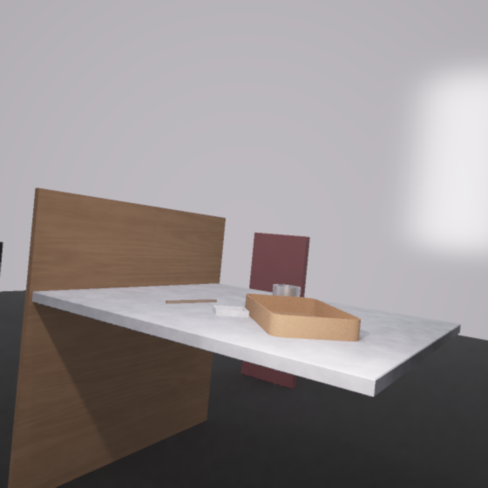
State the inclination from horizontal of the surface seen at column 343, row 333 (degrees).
90°
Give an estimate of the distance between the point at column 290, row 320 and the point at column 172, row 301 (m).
0.451 m
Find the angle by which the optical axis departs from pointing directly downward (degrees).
90°
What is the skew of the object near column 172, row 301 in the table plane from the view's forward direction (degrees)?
48°
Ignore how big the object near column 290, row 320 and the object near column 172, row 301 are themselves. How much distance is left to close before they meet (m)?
0.141 m
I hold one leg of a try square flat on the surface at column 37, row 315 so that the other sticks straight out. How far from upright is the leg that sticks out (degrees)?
90°
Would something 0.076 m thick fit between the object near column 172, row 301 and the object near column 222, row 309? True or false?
True
